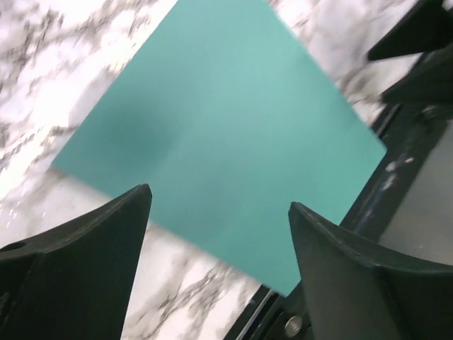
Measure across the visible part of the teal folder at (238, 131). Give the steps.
Physical size ≈ 24.5 cm
Opposite edges: (170, 229), (300, 45)
Size in pixels = √((300 - 170)² + (229 - 45)²) = 225 px
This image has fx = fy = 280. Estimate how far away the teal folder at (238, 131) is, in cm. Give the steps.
Distance = focal length × physical size / size in pixels = 280 × 24.5 / 225 = 30.5 cm
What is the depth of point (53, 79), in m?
0.228
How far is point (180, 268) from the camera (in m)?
0.306
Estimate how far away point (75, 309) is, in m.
0.080
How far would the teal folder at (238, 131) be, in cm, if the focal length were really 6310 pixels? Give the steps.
Distance = focal length × physical size / size in pixels = 6310 × 24.5 / 225 = 687.1 cm
